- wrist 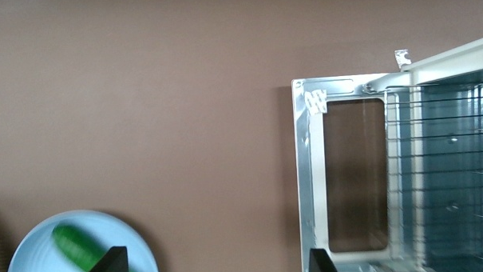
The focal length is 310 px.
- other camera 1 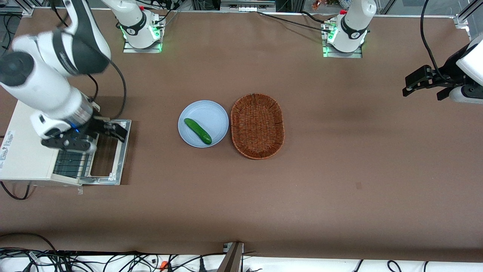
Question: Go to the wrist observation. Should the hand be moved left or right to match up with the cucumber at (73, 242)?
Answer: left

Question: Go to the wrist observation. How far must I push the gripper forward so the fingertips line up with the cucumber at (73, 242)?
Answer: about 27.4 centimeters

